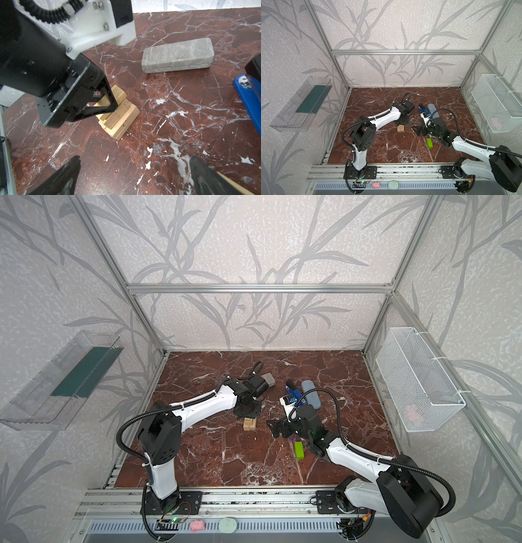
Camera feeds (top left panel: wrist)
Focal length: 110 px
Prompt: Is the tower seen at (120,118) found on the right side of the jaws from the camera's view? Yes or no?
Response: no

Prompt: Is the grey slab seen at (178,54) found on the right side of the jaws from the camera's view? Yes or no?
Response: yes

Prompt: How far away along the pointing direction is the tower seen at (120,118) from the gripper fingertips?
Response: 12.2 cm

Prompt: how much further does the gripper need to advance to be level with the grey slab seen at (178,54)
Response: 21.4 cm

